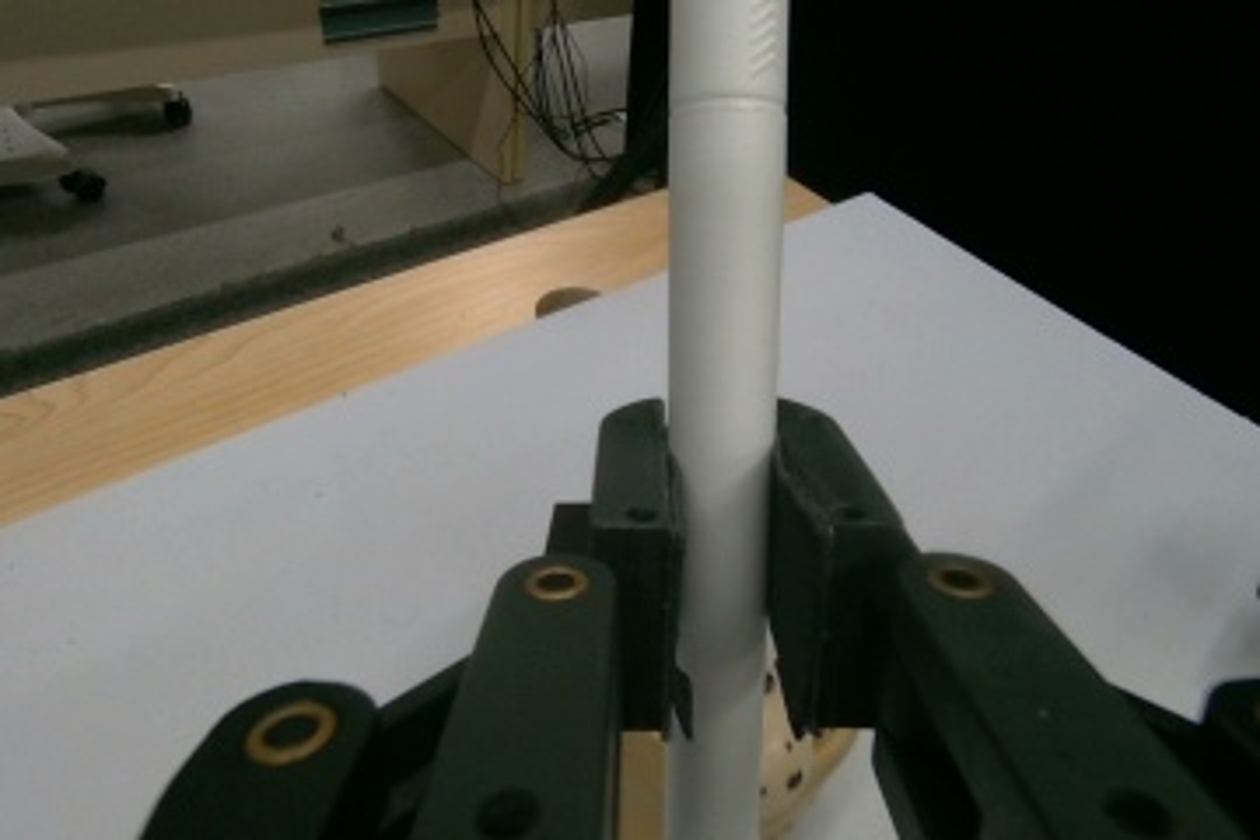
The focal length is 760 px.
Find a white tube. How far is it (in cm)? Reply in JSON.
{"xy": [729, 43], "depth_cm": 8.3}
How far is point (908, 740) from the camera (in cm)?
7.1
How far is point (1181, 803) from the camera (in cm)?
4.7
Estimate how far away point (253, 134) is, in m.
1.728
